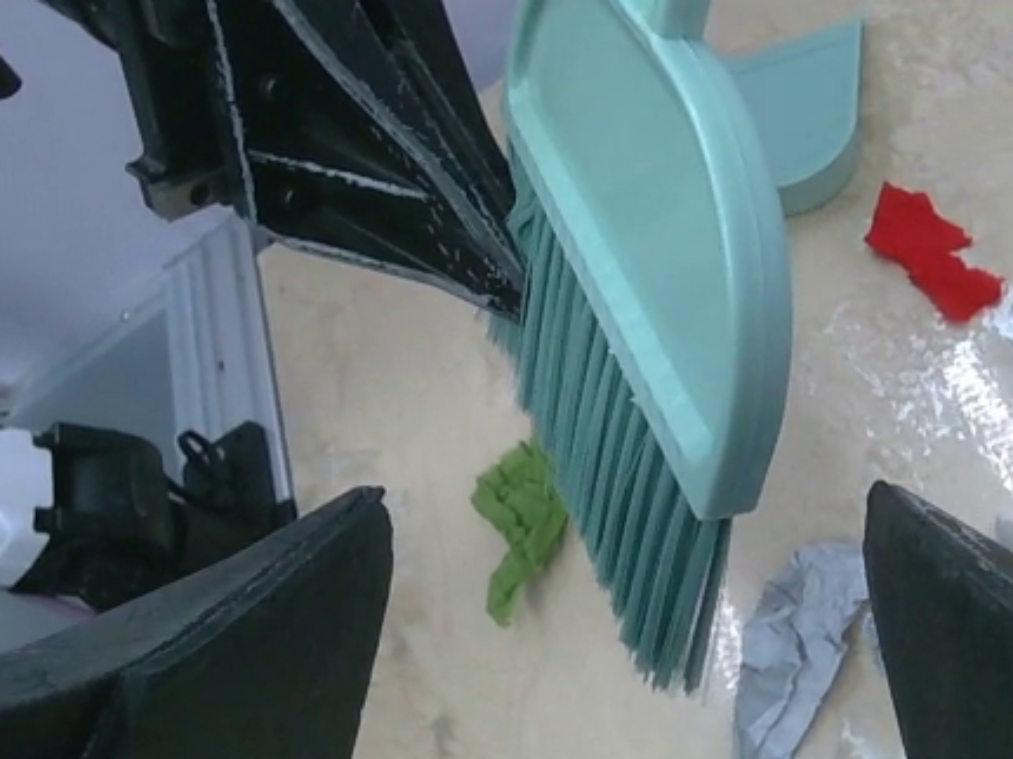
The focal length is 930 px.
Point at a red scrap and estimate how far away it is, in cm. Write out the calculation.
Location: (910, 232)
Opposite edges: (910, 275), (954, 226)
Size in pixels = √((954 - 910)² + (275 - 226)²) = 66 px
Actual size ≈ 3.3 cm
Depth = focal length · actual size / size in pixels = 930 · 3.3 / 66 = 46.5 cm
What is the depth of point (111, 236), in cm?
70.5
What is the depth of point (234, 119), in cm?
21.7
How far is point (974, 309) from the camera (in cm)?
43.4
